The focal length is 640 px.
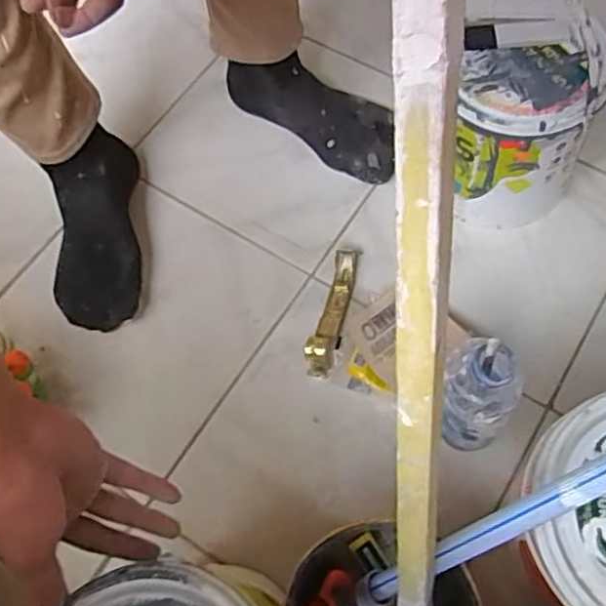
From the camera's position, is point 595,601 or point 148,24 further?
point 148,24

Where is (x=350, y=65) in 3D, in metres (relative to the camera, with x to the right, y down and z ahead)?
(0.066, -0.325, 0.866)

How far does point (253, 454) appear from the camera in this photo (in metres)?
0.695

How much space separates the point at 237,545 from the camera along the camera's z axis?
0.653m

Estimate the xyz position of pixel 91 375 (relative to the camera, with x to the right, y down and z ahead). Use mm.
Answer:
(-231, 78, 748)

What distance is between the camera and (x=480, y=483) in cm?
65.2

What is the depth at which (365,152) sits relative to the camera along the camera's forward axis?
781 mm

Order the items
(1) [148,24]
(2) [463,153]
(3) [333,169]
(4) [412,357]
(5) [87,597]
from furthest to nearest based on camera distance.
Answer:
(1) [148,24] → (3) [333,169] → (2) [463,153] → (5) [87,597] → (4) [412,357]

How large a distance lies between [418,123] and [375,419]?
0.485 m

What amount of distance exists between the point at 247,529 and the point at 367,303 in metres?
0.264

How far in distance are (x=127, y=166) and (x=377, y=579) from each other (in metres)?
0.553

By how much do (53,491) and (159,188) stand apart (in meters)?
0.477

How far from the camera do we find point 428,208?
248mm

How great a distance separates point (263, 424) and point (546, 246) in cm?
37.9

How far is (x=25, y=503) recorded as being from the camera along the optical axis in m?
0.426

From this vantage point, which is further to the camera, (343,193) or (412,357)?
(343,193)

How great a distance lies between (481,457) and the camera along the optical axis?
65.7 cm

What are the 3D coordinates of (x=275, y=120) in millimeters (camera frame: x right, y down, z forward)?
(-33, -229, 805)

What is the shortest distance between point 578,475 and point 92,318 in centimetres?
56.3

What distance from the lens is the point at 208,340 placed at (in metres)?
0.753

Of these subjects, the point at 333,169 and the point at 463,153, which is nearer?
the point at 463,153

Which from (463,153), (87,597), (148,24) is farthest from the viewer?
(148,24)

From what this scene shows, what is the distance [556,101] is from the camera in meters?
0.575
